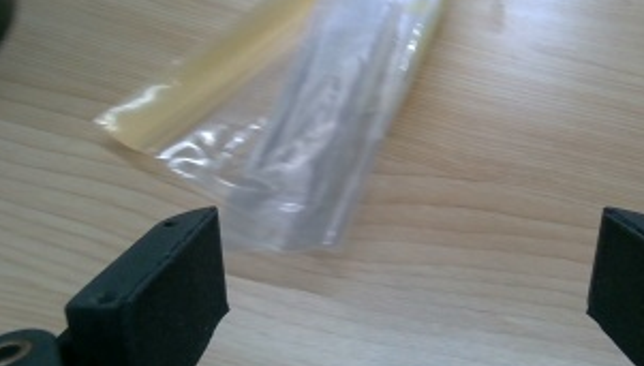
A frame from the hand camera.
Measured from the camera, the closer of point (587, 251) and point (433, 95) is point (587, 251).
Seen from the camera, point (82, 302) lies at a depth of 66 millimetres.
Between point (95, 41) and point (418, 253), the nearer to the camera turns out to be point (418, 253).
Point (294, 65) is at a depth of 216 millimetres.
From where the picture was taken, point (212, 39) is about 235 millimetres away.
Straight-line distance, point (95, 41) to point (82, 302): 207 millimetres.
